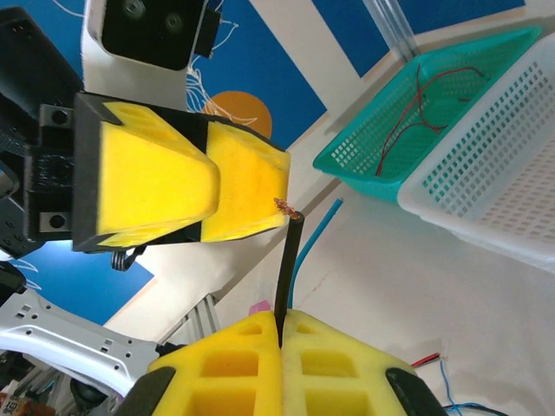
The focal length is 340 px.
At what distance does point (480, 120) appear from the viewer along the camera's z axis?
18.25 inches

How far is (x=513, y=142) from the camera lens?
474 mm

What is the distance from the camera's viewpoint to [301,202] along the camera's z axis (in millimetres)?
823

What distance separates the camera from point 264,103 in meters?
0.73

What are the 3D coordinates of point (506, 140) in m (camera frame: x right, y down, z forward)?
(0.323, -0.094, 0.472)

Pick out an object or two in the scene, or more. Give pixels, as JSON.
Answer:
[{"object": "black cable", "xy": [292, 261]}]

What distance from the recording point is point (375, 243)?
1.852 feet

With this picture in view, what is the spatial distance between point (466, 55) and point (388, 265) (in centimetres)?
42.7

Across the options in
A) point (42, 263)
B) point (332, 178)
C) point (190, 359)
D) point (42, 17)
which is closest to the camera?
point (190, 359)

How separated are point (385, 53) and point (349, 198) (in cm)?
36.6

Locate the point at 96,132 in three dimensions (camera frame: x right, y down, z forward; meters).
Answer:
(-0.054, -0.023, 0.102)

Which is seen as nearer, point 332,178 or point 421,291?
point 421,291

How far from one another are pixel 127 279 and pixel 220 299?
0.22m

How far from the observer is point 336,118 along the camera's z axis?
0.79 metres

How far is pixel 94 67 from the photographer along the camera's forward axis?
14.9 centimetres

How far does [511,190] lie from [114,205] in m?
0.51

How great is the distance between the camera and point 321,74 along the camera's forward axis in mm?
752

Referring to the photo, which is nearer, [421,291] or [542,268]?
[542,268]
